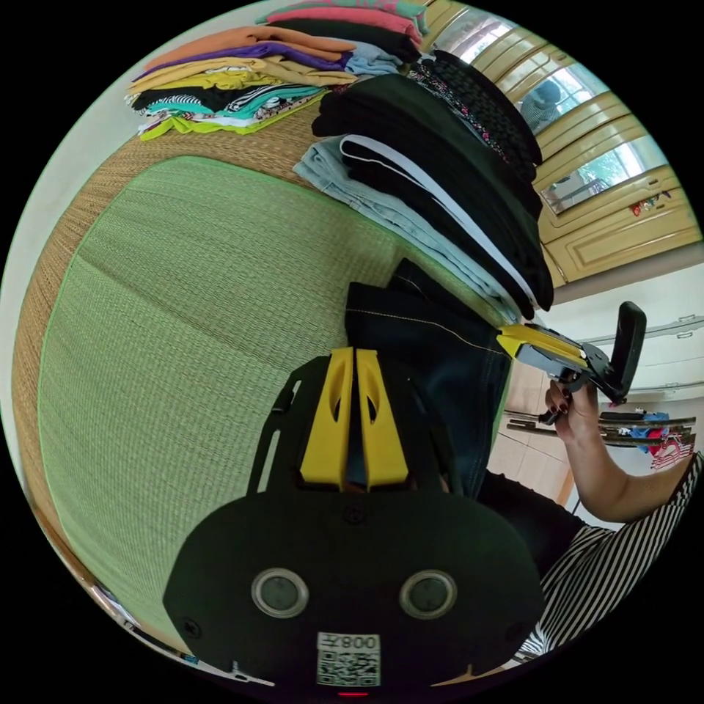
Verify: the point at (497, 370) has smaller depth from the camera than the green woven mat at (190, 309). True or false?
False
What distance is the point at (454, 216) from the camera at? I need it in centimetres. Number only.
22.6
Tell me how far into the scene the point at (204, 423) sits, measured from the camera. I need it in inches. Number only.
7.8
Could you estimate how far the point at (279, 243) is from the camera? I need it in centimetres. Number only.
24.0
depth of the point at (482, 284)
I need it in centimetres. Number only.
31.1
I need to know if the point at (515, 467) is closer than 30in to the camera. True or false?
False
